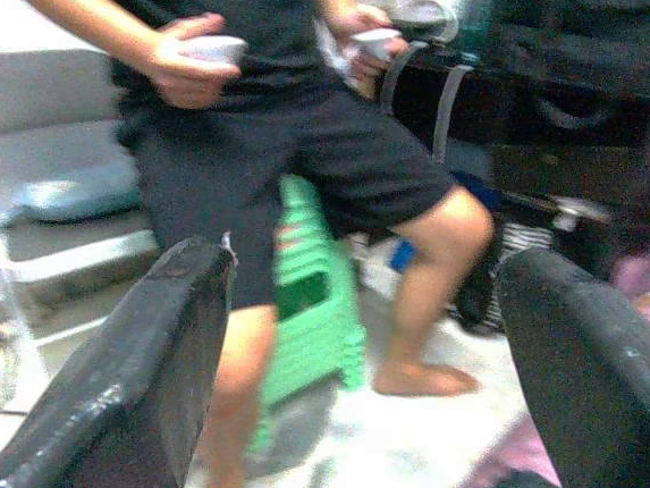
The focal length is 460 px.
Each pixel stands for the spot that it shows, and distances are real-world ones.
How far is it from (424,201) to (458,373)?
486 millimetres

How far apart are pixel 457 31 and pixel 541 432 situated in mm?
1252

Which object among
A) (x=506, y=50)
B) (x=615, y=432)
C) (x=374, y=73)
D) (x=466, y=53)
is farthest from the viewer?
(x=466, y=53)

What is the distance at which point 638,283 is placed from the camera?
0.925 m

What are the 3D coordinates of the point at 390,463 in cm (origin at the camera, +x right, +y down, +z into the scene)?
(12.6, 42.2, 88.9)

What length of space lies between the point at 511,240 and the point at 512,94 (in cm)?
32.9

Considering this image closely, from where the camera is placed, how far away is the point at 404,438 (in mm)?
935

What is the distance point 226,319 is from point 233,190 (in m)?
0.559

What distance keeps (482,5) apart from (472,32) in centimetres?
6.4

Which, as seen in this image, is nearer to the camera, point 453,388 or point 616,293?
point 616,293

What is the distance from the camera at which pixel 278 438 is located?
3.056ft

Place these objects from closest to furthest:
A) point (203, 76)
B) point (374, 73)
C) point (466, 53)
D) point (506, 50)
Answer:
point (203, 76) → point (374, 73) → point (506, 50) → point (466, 53)

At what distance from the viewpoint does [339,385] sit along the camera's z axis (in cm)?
105.0

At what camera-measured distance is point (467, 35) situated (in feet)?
3.847

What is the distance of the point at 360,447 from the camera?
0.916 m

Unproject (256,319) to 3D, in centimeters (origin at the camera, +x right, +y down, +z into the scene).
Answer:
(-8.8, 9.7, 59.8)

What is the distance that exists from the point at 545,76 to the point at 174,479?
39.48 inches

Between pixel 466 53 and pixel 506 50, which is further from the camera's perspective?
pixel 466 53

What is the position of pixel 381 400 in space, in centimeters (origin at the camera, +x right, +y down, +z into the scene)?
(12.4, 34.2, 101.4)

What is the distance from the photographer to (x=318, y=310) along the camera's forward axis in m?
0.872

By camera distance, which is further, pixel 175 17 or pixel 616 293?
pixel 175 17

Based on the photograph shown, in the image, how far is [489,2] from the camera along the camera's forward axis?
1.134 m

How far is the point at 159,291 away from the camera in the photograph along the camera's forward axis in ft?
0.236
